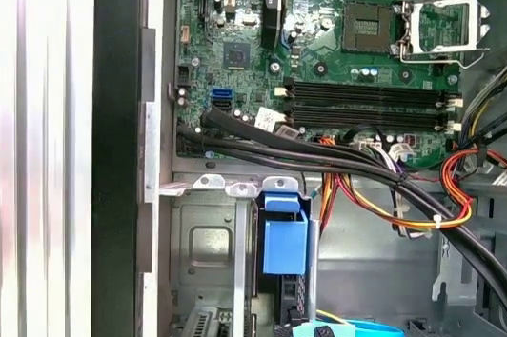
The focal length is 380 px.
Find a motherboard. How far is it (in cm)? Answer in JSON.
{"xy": [289, 48], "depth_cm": 31.4}
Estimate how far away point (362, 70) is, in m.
0.320
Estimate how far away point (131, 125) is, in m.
0.158
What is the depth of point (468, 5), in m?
0.310
